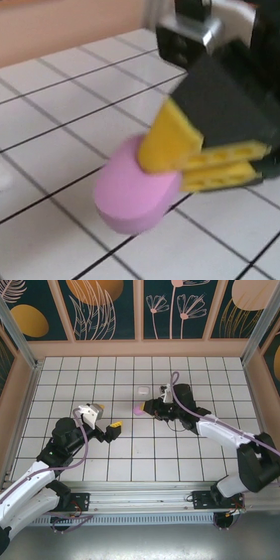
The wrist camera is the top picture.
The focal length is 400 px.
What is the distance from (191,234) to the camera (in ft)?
1.42

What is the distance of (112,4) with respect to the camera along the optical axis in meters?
0.83

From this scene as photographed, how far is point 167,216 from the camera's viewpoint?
449 millimetres

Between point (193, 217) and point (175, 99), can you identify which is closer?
point (175, 99)

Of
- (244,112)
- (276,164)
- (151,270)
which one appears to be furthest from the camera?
(151,270)

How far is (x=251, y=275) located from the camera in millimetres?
402

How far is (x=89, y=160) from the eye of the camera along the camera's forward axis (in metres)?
0.50

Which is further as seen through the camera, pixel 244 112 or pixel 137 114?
pixel 137 114

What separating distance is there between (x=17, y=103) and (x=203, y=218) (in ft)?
1.05

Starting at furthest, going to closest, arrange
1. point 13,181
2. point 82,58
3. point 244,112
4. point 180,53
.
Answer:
point 82,58 > point 13,181 > point 180,53 > point 244,112

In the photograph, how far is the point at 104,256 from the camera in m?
0.39

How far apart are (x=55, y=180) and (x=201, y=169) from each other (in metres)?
0.26

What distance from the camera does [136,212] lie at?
8.08 inches

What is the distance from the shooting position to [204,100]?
209 mm

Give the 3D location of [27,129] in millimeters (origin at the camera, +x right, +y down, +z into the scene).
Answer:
(-155, -15, 538)

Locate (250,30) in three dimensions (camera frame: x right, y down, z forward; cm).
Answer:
(6.7, -6.7, 25.0)

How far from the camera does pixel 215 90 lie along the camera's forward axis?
0.21 m

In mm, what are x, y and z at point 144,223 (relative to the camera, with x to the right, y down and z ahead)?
(2, 43, 210)

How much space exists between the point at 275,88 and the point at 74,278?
253 millimetres

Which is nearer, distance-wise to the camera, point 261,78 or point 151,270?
point 261,78

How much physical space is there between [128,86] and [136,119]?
103 mm
